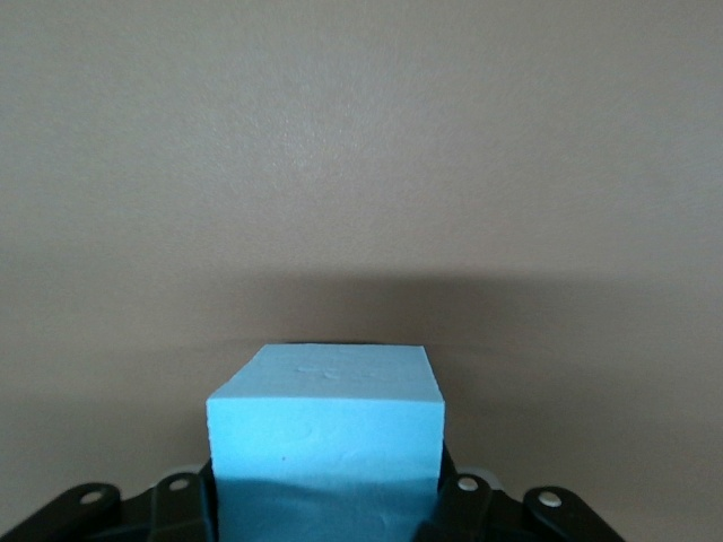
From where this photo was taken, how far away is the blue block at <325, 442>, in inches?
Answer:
4.3 inches
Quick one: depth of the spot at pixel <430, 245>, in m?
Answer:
0.171 meters
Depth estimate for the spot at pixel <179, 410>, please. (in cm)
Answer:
18.4 centimeters
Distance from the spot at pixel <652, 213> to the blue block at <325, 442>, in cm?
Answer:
15.0 centimeters
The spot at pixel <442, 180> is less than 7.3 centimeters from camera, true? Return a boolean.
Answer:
False
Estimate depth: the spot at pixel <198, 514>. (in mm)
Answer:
96 millimeters
